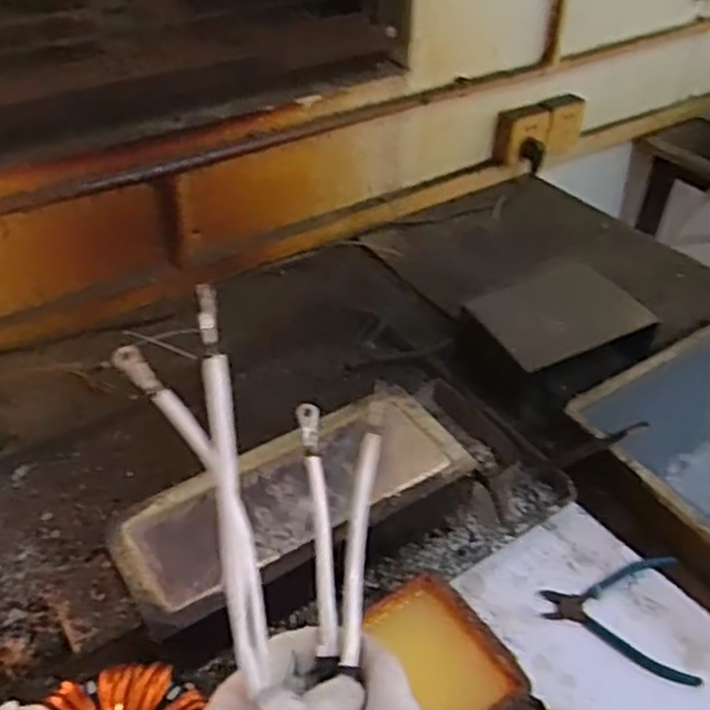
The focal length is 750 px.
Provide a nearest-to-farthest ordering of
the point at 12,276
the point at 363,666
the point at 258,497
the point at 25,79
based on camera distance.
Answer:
the point at 363,666 → the point at 258,497 → the point at 25,79 → the point at 12,276

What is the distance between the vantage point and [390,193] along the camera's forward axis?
128.1 cm

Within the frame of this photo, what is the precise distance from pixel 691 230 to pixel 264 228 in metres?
0.957

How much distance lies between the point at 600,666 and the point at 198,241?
780mm

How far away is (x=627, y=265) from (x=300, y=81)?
0.581 m

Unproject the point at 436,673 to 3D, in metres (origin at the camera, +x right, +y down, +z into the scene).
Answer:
(0.067, 0.260, 0.615)

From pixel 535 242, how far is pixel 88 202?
0.705 m

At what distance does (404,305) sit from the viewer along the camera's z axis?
43.06 inches

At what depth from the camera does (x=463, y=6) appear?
1.161m

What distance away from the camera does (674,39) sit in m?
1.470

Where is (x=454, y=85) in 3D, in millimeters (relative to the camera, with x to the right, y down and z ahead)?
(163, -440, 1231)

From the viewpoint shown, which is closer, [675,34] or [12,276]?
[12,276]

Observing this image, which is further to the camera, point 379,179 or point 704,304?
point 379,179

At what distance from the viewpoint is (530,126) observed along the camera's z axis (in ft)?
4.426

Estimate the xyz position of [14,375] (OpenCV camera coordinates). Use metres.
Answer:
(-0.441, 0.026, 0.976)

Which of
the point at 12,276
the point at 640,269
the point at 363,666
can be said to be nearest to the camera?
the point at 363,666

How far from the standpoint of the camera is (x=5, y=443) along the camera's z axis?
0.892 m

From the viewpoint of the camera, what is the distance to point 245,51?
1.011 meters

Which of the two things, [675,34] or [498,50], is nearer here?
[498,50]

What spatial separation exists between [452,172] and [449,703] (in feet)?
3.130

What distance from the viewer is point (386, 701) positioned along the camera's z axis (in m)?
0.395

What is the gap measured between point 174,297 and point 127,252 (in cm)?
9.1

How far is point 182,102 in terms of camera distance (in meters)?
1.005
